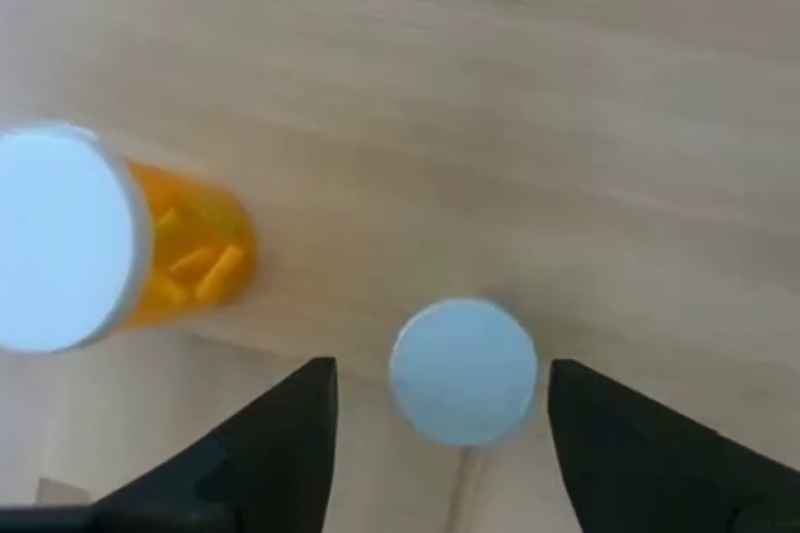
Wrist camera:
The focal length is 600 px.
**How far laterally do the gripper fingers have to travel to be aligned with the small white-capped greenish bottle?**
0.3 centimetres right

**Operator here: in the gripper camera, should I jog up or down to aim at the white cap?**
up

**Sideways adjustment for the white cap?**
7.5 centimetres left

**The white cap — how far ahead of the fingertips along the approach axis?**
1.1 centimetres

